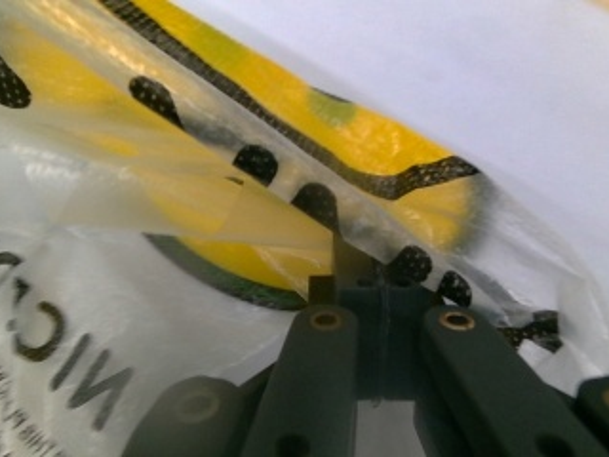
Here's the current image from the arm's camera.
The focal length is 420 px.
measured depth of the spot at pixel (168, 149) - 12 centimeters
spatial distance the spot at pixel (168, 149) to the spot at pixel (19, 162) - 4 centimeters
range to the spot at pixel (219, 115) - 12 centimeters
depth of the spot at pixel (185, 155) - 12 centimeters
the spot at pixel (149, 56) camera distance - 12 centimeters
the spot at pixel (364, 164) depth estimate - 12 centimeters
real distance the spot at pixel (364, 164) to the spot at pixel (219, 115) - 4 centimeters
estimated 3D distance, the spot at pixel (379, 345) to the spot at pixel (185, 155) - 8 centimeters
